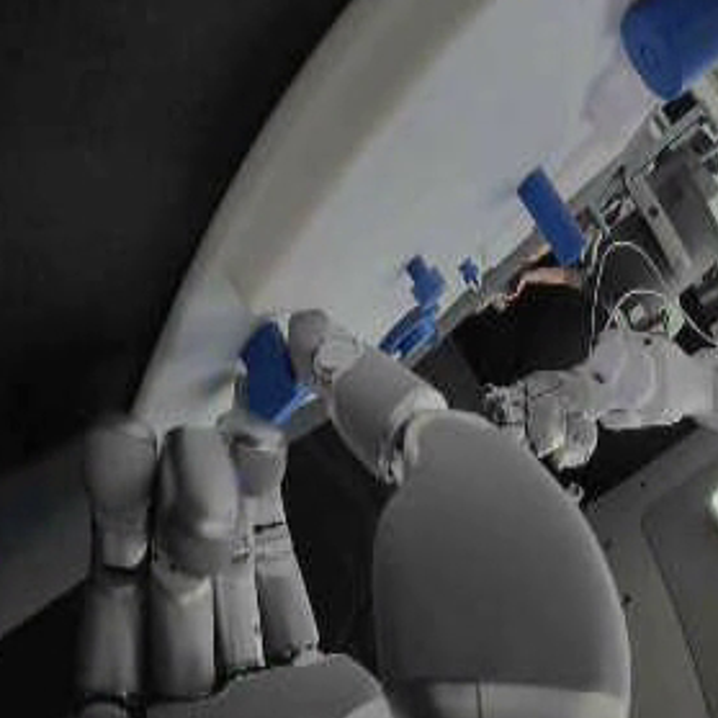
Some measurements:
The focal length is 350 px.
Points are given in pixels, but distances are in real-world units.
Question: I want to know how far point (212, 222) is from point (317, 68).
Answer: Approximately 36 millimeters.

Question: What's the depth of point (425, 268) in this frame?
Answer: Approximately 132 millimeters.

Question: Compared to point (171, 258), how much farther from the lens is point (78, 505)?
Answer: Approximately 39 millimeters.

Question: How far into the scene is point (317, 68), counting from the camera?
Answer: Approximately 62 millimeters.

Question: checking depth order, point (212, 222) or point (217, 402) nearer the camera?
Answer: Point (212, 222).

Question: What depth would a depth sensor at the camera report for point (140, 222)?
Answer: Approximately 63 millimeters.

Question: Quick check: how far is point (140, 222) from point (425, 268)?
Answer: Approximately 98 millimeters.

